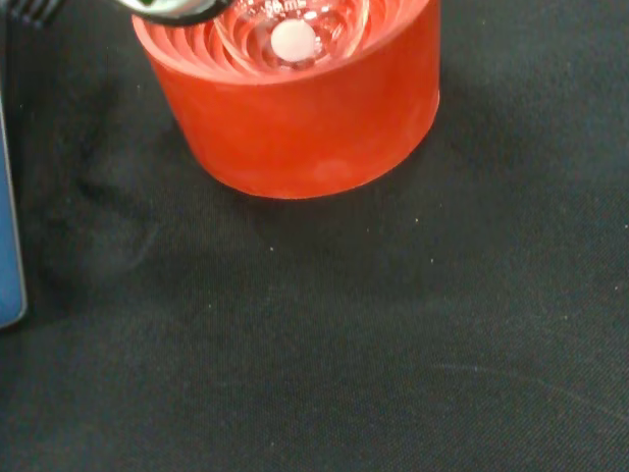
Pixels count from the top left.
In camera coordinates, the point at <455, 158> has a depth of 0.20 metres.
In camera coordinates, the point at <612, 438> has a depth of 0.15 metres.
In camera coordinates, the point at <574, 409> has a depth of 0.15 metres.
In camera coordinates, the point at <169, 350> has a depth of 0.18 metres.
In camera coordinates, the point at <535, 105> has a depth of 0.21 metres.
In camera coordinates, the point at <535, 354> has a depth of 0.16 metres.
